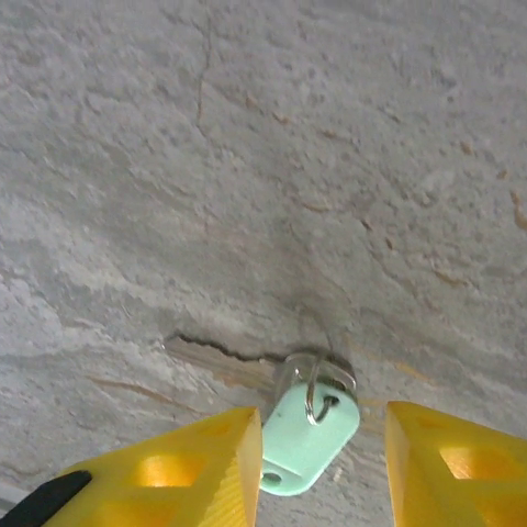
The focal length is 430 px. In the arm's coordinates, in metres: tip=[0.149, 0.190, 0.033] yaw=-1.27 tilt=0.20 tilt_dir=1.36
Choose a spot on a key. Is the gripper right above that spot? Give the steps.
Key: at (309, 433)
Where the gripper would land: (337, 370)
Error right in the image ≈ -0.007 m
Error up in the image ≈ -0.019 m
Image right, in the arm's axes = (cos(yaw), sin(yaw)) = (cos(-1.27), sin(-1.27)) = (0.296, -0.955)
Image up, in the arm's axes = (-sin(yaw), cos(yaw)) = (0.955, 0.296)
Move = error right × image right + error up × image up = -0.007 × (0.296, -0.955) + (-0.019) × (0.955, 0.296) = (-0.020, 0.001) m
New position = tip + move = (0.149, 0.190) + (-0.020, 0.001) = (0.129, 0.191) m
Length of the move = √((-0.020)² + 0.001²) = 0.02002 m
Lined up (within 0.02 m)? 0.02002 ≥ 0.02, so no
